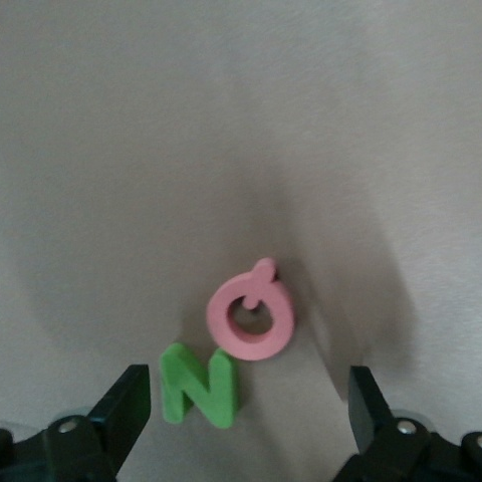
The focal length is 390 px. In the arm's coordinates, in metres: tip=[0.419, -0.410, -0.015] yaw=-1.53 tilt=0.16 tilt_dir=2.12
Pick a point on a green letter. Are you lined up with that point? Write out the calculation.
Green letter: at (198, 383)
Where the gripper would land: (248, 392)
Gap right in the picture ≈ -0.018 m
Gap up in the picture ≈ 0.011 m
Picture right, in the arm's axes = (cos(yaw), sin(yaw)) = (cos(-1.53), sin(-1.53)) = (0.041, -0.999)
Picture up, in the arm's axes = (-sin(yaw), cos(yaw)) = (0.999, 0.041)
Move = gap right × picture right + gap up × picture up = -0.018 × (0.041, -0.999) + 0.011 × (0.999, 0.041) = (0.010, 0.018) m
Goal = tip + move = (0.419, -0.410) + (0.010, 0.018) = (0.429, -0.392) m
Distance to move = √(0.010² + 0.018²) = 0.021 m
Lined up (within 0.02 m)? 0.021 ≥ 0.02, so no
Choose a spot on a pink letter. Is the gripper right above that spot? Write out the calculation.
Pink letter: at (250, 316)
Where the gripper would land: (248, 392)
Gap right in the picture ≈ 0.003 m
Gap up in the picture ≈ 0.037 m
Picture right, in the arm's axes = (cos(yaw), sin(yaw)) = (cos(-1.53), sin(-1.53)) = (0.041, -0.999)
Picture up, in the arm's axes = (-sin(yaw), cos(yaw)) = (0.999, 0.041)
Move = gap right × picture right + gap up × picture up = 0.003 × (0.041, -0.999) + 0.037 × (0.999, 0.041) = (0.037, -0.001) m
Goal = tip + move = (0.419, -0.410) + (0.037, -0.001) = (0.456, -0.411) m
Distance to move = √(0.037² + (-0.001)²) = 0.037 m
Lined up (within 0.02 m)? 0.037 ≥ 0.02, so no
